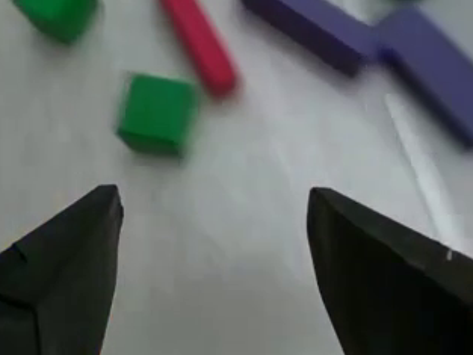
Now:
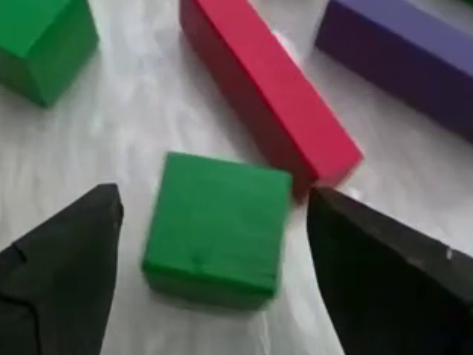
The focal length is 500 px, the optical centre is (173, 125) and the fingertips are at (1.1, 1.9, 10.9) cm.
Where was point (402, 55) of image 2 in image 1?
[284, 10]
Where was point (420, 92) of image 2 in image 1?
[297, 31]
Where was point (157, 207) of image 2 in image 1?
[128, 102]
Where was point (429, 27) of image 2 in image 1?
out of view
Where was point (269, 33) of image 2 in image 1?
[198, 1]
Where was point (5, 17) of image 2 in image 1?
out of view
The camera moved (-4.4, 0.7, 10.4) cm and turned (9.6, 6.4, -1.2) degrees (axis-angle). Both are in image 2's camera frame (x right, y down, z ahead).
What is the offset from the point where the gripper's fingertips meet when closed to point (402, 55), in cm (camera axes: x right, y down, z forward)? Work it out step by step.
Match in image 1: (284, 10)
Lens distortion: small
Without the rotation = (284, 10) rotated by (-9.6, -6.4, 1.2) degrees = (226, 99)
Disparity in x = 226 - 402 = -176 px
Pixels from centre = 226 - 173 = 53 px
Depth = (focal length * move right - pixels from centre * move ahead) / disparity = (500 * (-4.4) - 53 * 10.4) / (-176) = (-2200 - 551.2) / (-176) = -2751.2 / (-176) = 15.6 cm
Right of the camera = (x - centre x) * depth / focal length = (402 - 173) * 15.6 / 500 = 7.1 cm
Down from the camera = (y - centre y) * depth / focal length = (55 - 125) * 15.6 / 500 = -2.2 cm
Offset = (right, down, depth) - fingertips = (7.1, -2.2, 15.6) - (1.1, 1.9, 10.9) = (6.0, -4.1, 4.7) cm
Between the fingers? no
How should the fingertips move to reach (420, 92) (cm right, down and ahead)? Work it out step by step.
Match in image 1: (297, 31)
Lens distortion: small
Without the rotation = (297, 31) rotated by (-9.6, -6.4, 1.2) degrees = (238, 119)
Disparity in x = 238 - 420 = -182 px
Pixels from centre = 238 - 173 = 65 px
Depth = (focal length * move right - pixels from centre * move ahead) / disparity = (500 * (-4.4) - 65 * 10.4) / (-182) = (-2200 - 676) / (-182) = -2876 / (-182) = 15.8 cm
Right of the camera = (x - centre x) * depth / focal length = (420 - 173) * 15.8 / 500 = 7.8 cm
Down from the camera = (y - centre y) * depth / focal length = (92 - 125) * 15.8 / 500 = -1.0 cm
Offset = (right, down, depth) - fingertips = (7.8, -1.0, 15.8) - (1.1, 1.9, 10.9) = (6.7, -2.9, 4.9) cm
Between the fingers? no
